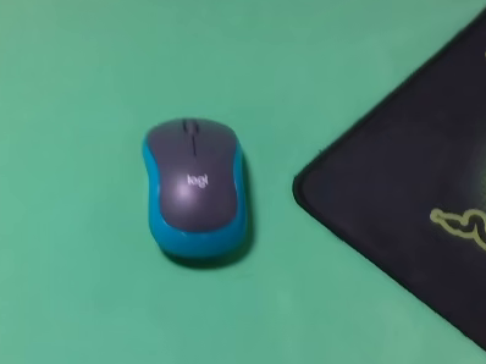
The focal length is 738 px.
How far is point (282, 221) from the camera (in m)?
0.437
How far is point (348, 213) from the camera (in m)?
0.439
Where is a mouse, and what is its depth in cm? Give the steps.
Location: (194, 192)
Opposite edges: (148, 193), (245, 184)
Apparent size = sqrt((245 - 148)^2 + (193 - 184)^2) = 97 px
True size: about 5.5 cm
Distance from the camera = focal length * true size / apparent size = 738 * 5.5 / 97 = 41.8 cm
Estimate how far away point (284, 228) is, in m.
0.435
